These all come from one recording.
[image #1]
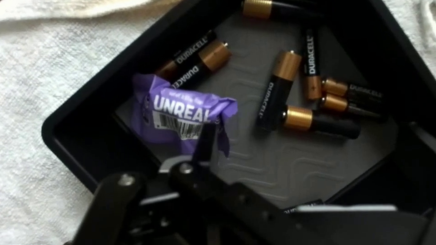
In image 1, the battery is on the right.
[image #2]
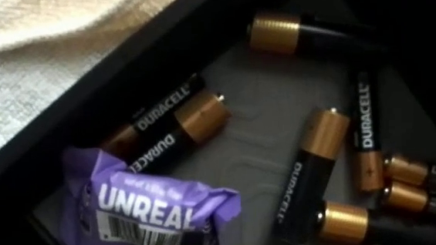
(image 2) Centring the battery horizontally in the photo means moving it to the left.
